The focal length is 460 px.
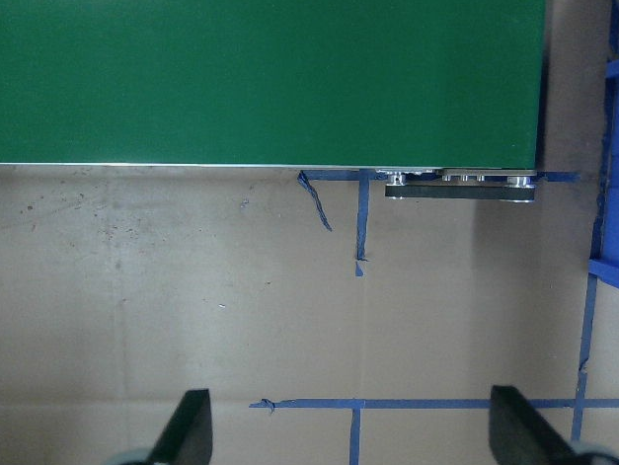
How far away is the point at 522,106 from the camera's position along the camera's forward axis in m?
0.376

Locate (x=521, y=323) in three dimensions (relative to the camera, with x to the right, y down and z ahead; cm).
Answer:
(22.0, 9.4, 47.3)

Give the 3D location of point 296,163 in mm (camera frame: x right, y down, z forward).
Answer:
(-11, -57, 379)

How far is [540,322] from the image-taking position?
0.473 m

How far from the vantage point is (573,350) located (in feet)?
1.566

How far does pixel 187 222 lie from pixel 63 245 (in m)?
0.126

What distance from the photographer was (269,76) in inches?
14.64

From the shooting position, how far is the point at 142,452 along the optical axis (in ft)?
1.619

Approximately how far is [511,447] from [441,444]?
0.409 meters

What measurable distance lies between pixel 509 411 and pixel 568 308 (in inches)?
15.84

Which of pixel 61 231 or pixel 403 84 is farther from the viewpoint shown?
pixel 61 231

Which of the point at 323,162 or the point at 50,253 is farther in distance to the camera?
the point at 50,253

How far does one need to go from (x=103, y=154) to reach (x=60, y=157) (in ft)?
0.114

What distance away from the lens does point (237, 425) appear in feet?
1.600

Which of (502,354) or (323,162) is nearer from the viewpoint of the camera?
(323,162)

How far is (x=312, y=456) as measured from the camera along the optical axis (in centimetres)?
49.3

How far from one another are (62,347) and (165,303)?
0.118 meters

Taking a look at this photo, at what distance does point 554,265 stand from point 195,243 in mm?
364

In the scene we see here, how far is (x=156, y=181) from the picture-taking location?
0.452 metres

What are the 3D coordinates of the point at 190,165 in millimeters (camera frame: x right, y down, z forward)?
(-98, -55, 378)

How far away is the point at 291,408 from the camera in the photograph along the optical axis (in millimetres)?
485
